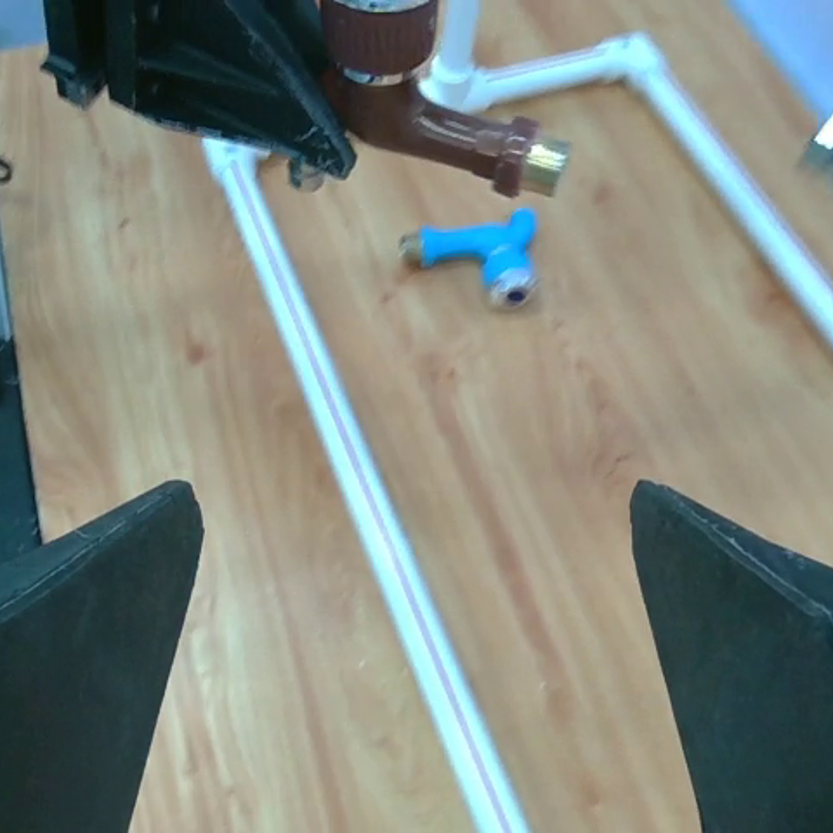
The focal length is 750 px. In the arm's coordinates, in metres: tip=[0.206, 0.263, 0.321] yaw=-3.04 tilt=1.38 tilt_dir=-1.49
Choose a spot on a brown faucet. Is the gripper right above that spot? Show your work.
Brown faucet: pixel (426, 134)
Spot straight below the gripper: (355, 706)
Offset right in the image ≈ 0.011 m
Offset up in the image ≈ 0.152 m
Image right, in the arm's axes = (cos(yaw), sin(yaw)) = (cos(-3.04), sin(-3.04)) = (-0.995, -0.101)
Image up, in the arm's axes = (-sin(yaw), cos(yaw)) = (0.101, -0.995)
Move = offset right × image right + offset up × image up = 0.011 × (-0.995, -0.101) + 0.152 × (0.101, -0.995) = (0.004, -0.152) m
Goal = tip + move = (0.206, 0.263) + (0.004, -0.152) = (0.210, 0.111) m
Length of the move = √(0.004² + (-0.152)²) = 0.152 m
Lined up (within 0.02 m)? 0.152 ≥ 0.02, so no
